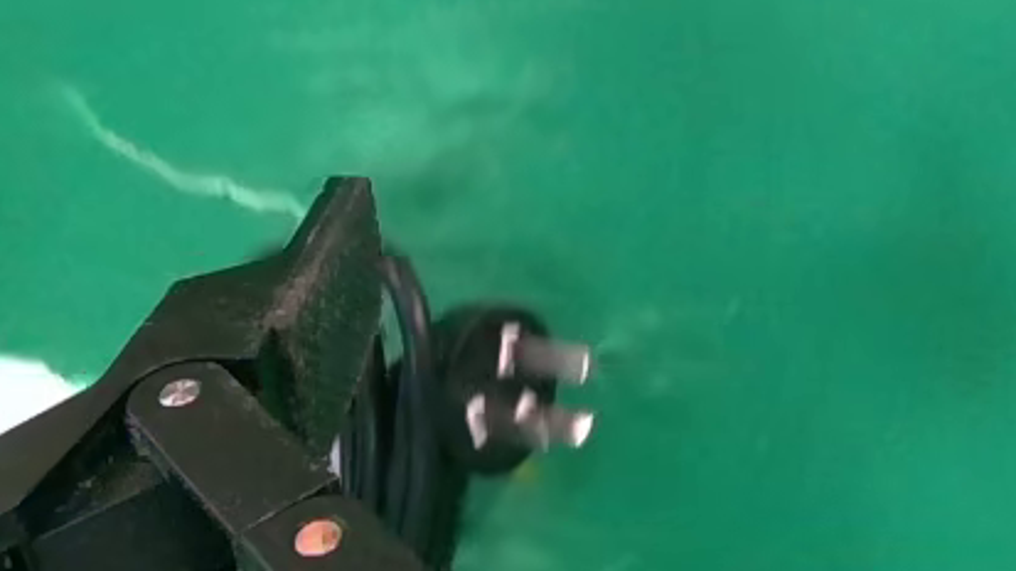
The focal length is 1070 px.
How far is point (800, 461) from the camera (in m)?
0.246
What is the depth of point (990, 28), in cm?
25.6
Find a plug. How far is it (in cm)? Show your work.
Position in the image: (508, 360)
Edges: (511, 306), (517, 464)
Apparent size = sqrt((517 - 511)^2 + (464 - 306)^2) = 158 px
Actual size: about 3.4 cm
Distance from the camera = focal length * actual size / apparent size = 1070 * 3.4 / 158 = 23.0 cm
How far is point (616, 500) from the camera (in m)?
0.247
